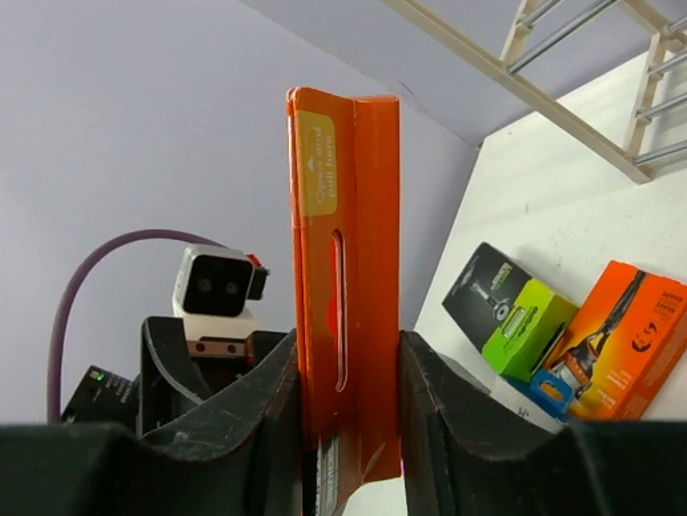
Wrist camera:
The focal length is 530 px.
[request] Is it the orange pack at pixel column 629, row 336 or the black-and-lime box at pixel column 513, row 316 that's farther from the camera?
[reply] black-and-lime box
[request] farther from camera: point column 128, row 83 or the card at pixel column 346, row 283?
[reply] point column 128, row 83
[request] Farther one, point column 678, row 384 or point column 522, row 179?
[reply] point column 522, row 179
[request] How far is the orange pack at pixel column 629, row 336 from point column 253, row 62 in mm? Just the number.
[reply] 675
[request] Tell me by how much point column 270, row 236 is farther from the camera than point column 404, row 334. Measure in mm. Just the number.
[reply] 681
